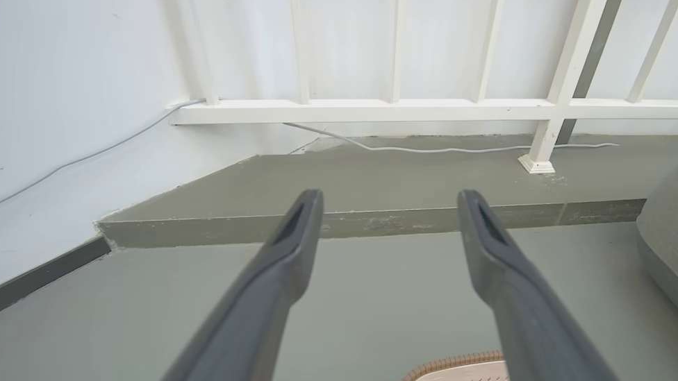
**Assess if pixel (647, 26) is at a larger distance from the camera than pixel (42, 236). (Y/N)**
Y

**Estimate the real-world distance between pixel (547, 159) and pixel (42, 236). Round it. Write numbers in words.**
One hundred ten centimetres

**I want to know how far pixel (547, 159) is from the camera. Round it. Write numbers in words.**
Eighty-two centimetres

